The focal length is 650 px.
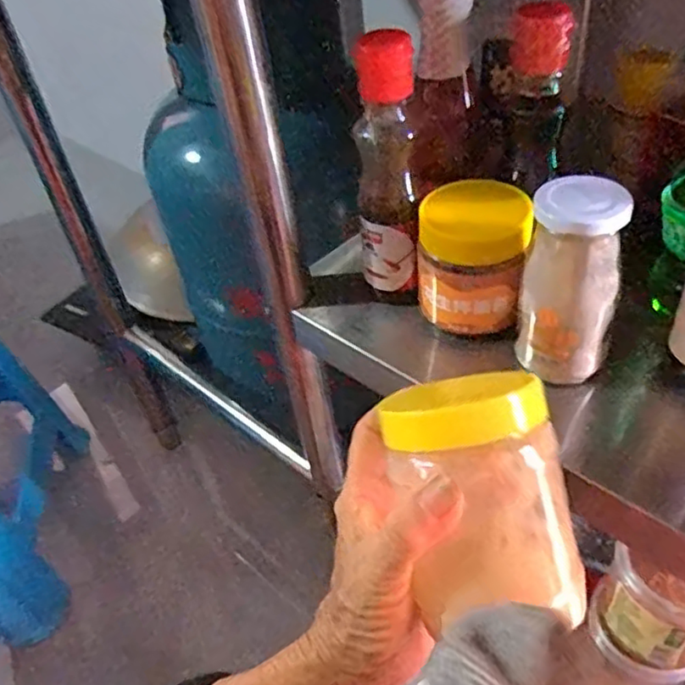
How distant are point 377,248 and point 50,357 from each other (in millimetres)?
918

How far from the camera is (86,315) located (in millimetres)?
1181

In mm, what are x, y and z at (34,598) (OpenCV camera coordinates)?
(-408, 339, 862)

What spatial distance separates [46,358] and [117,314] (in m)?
0.158

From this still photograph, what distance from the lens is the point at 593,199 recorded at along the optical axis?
342mm

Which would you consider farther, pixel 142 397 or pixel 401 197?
pixel 142 397

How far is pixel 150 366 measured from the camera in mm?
1129

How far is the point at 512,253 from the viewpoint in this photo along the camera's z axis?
1.309 ft

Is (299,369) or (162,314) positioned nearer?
(299,369)

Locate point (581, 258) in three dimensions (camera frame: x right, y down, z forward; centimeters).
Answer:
(12.6, -4.4, 34.5)

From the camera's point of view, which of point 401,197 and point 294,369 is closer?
point 401,197

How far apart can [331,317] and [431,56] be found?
0.191 m

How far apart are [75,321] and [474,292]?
0.951 metres

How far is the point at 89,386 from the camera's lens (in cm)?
115.3

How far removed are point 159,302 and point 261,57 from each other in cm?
76.3

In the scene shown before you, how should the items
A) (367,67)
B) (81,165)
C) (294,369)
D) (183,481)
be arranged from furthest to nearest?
(81,165) → (183,481) → (294,369) → (367,67)

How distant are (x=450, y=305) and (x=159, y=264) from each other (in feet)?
2.565

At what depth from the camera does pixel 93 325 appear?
1176 millimetres

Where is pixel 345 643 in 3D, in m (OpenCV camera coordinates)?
(0.001, 0.128, 0.277)

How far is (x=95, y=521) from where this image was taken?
0.984 metres

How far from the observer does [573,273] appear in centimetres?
35.0

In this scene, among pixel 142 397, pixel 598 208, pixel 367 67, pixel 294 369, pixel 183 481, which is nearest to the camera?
pixel 598 208

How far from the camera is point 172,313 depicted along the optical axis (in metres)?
1.087
